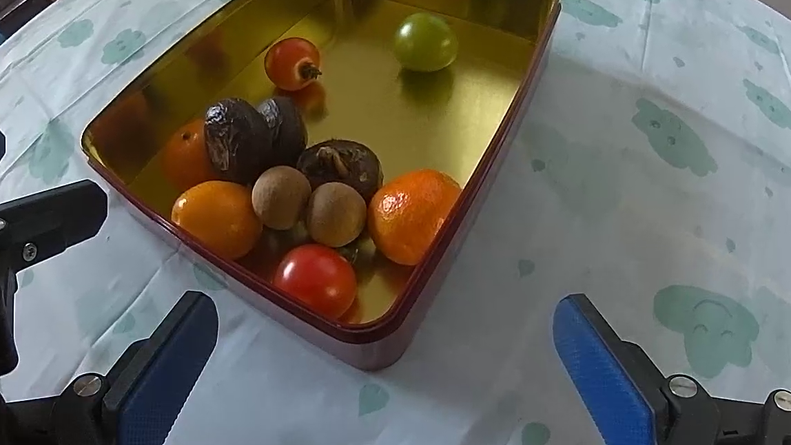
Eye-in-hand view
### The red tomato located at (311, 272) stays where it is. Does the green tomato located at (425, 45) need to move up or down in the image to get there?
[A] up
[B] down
[B] down

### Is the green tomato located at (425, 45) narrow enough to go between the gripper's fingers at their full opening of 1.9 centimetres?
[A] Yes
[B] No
[B] No

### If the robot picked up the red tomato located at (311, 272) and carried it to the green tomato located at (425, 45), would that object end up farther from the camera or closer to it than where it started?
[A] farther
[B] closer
[A] farther

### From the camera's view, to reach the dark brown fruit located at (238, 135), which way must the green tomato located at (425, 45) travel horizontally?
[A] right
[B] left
[B] left

